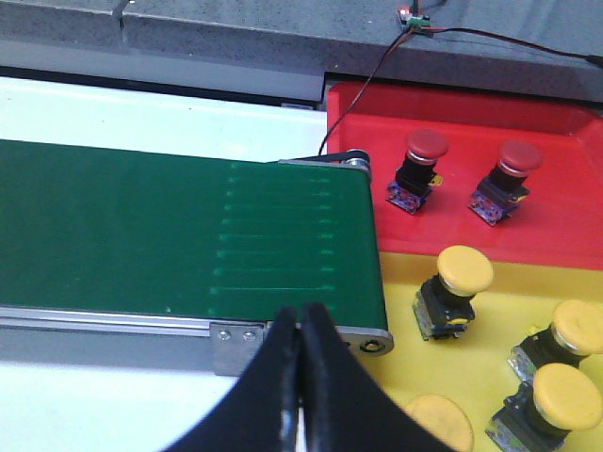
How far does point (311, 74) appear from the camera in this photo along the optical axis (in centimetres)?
53.5

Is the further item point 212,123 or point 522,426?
point 212,123

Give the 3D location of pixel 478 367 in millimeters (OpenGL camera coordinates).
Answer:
(134, -114, -349)

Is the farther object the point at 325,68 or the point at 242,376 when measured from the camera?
the point at 325,68

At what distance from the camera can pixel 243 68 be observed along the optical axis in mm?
530

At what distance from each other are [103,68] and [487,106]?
1.474 feet

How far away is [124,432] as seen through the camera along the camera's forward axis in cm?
29.9

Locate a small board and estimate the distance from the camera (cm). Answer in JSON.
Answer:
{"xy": [415, 20], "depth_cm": 50.3}

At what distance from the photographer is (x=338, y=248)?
1.080ft

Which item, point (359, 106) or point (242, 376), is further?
point (359, 106)

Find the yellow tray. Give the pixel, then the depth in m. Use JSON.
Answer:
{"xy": [509, 311], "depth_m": 0.385}

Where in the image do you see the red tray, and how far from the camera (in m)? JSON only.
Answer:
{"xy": [566, 202], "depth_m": 0.482}

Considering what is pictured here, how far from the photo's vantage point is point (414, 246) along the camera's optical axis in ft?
1.26

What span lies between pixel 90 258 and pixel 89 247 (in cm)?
1.0

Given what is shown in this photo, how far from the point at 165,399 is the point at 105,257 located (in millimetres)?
104

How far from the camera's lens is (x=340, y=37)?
49.0 centimetres

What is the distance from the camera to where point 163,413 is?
30.9cm

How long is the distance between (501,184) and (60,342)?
0.38 meters

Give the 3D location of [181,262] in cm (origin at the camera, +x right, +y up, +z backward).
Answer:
(-7.8, -3.1, -30.9)

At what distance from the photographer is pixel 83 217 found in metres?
0.33
